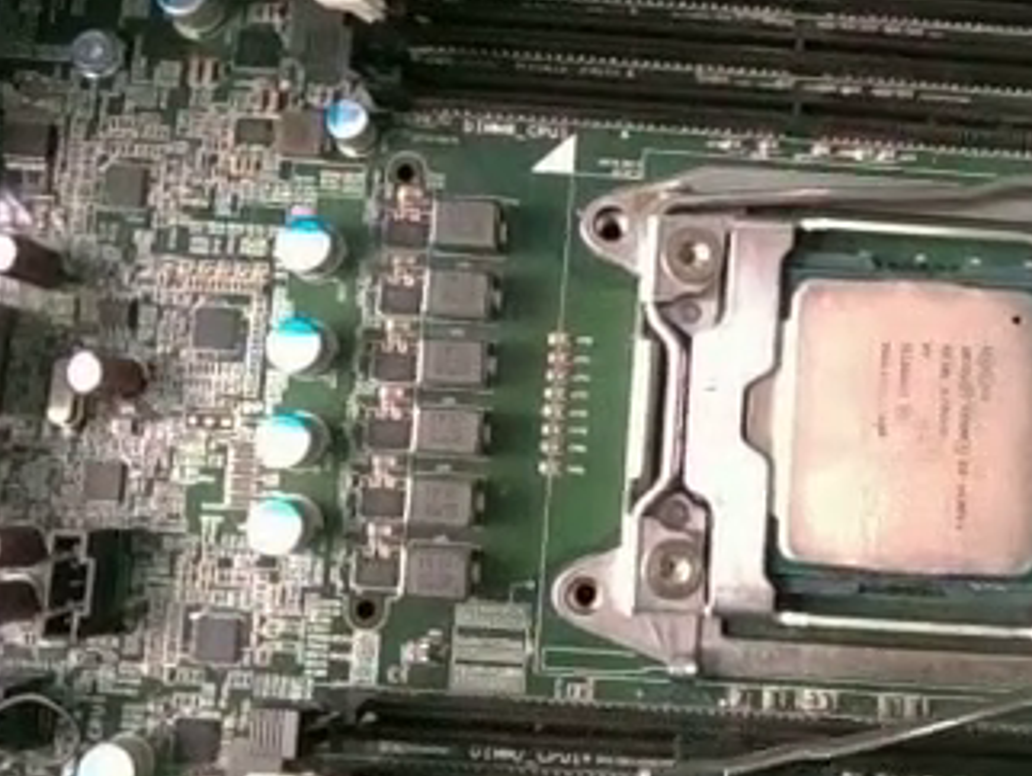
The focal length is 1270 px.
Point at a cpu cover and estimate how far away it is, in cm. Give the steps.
Location: (684, 434)
Edges: (892, 682), (915, 182)
Apparent size = √((915 - 892)² + (682 - 182)²) = 501 px
Actual size ≈ 7.5 cm
Depth = focal length · actual size / apparent size = 1270 · 7.5 / 501 = 19.0 cm
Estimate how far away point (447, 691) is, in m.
0.186
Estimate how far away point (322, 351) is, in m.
0.186
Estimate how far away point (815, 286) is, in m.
0.188
